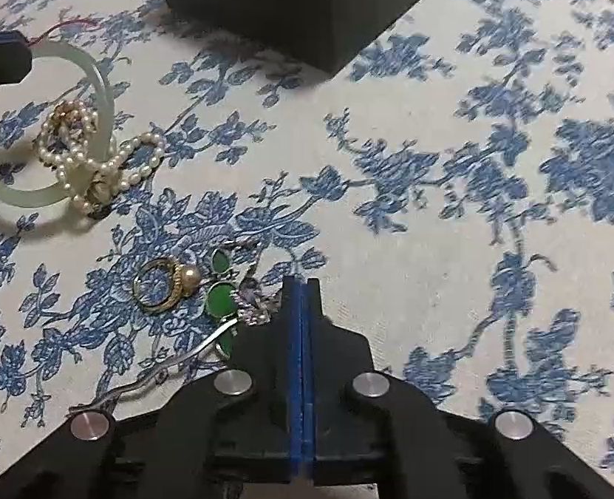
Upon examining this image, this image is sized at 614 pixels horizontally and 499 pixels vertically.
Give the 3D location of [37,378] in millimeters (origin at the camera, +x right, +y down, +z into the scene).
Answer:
(-97, 50, 140)

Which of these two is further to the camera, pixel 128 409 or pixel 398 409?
pixel 128 409

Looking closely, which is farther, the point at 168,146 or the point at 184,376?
the point at 168,146

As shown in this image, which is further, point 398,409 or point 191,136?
point 191,136

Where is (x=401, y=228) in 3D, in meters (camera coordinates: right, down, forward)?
(0.035, -0.007, 0.166)

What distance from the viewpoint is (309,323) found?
103mm

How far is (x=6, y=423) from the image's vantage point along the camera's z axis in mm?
131

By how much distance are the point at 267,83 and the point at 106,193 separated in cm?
9.3

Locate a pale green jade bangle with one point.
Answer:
[36, 197]

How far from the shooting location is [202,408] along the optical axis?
0.08 meters

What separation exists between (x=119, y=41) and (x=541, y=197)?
9.55 inches

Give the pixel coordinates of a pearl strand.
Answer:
[97,168]

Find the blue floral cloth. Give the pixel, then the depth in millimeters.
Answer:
[524, 162], 178 millimeters

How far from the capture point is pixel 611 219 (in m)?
0.16

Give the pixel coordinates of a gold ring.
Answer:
(162,284)

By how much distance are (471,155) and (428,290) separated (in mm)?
64

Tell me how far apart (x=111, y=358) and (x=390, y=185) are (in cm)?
12.2

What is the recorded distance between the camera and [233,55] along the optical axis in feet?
0.72

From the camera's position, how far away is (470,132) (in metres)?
0.18

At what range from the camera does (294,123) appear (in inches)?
7.61

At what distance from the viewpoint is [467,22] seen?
0.23 m
